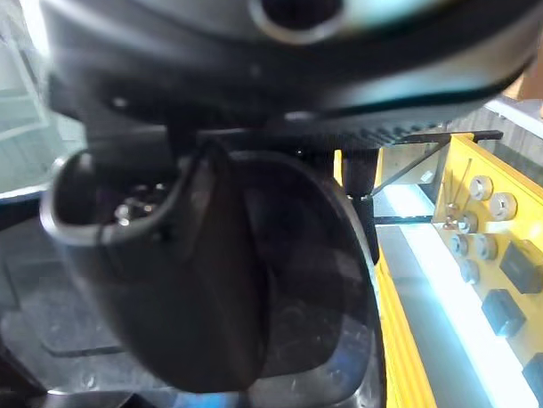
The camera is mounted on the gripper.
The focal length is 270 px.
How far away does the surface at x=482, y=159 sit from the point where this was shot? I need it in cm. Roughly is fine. 88
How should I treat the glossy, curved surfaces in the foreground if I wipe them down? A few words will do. Gently, with a soft cloth.
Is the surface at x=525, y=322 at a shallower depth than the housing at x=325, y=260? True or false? false
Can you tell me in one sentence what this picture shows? A close-up of dark, rounded plastic parts, with a yellow panel carrying round knob-like pieces and dark blocks off to the right.
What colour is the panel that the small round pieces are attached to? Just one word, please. Yellow
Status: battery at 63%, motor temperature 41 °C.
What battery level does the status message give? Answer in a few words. 63%
